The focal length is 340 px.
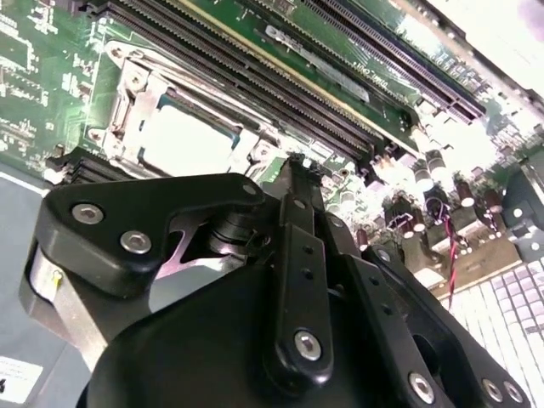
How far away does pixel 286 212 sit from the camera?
0.373ft

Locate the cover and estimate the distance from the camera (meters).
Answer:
[127, 107], 0.166 meters

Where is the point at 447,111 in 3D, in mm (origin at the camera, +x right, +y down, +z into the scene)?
(74, -38, 141)

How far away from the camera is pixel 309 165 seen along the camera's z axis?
18.1cm

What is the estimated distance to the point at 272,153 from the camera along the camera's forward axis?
0.176 meters

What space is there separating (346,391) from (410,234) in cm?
14.6

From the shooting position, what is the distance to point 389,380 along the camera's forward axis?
64 mm

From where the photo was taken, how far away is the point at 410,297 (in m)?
0.102

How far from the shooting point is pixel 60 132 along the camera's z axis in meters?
0.190

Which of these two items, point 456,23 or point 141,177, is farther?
point 141,177

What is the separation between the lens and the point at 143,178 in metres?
0.204

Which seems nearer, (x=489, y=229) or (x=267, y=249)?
(x=267, y=249)

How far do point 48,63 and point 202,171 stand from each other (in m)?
0.090

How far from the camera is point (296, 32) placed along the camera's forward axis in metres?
0.134

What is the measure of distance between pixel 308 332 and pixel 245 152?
123 mm

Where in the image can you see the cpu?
(185, 140)

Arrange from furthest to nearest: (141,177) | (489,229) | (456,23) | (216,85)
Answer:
(141,177), (489,229), (216,85), (456,23)

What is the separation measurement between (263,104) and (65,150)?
0.419ft

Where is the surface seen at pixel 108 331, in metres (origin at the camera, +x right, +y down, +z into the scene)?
(-0.031, 0.025, 0.063)
